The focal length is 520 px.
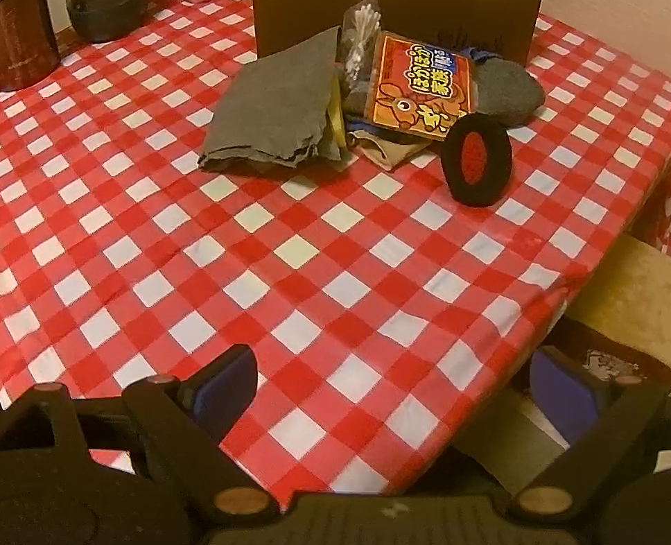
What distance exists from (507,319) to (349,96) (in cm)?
27.6

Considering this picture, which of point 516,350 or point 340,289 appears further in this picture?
point 340,289

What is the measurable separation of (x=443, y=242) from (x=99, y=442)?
0.363 meters

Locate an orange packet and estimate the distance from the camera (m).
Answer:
(420, 91), 0.476 m

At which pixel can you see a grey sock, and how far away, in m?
(506, 91), 0.505 m

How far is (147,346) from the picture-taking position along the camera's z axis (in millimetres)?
363

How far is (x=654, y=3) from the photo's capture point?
21.70 inches

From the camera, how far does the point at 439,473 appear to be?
99.4 cm

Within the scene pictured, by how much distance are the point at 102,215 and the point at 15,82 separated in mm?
323

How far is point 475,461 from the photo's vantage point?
1.004 m

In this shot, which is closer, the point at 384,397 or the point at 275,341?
the point at 384,397

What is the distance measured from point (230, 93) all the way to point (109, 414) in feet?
1.579

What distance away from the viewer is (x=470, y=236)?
0.429m

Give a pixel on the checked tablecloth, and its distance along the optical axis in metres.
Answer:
[244,257], 0.416 metres

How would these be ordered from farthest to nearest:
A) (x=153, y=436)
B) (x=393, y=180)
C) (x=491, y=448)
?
(x=491, y=448) → (x=393, y=180) → (x=153, y=436)

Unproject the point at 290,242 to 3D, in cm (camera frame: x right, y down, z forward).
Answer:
(-3.8, -2.5, 42.6)

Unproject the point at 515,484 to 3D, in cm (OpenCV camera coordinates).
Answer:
(34.1, 42.5, 91.8)

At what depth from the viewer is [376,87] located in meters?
0.475

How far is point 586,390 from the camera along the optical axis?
102 mm

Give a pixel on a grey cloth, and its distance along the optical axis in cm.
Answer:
(271, 106), 47.5 cm

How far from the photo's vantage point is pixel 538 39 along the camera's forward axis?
637 mm
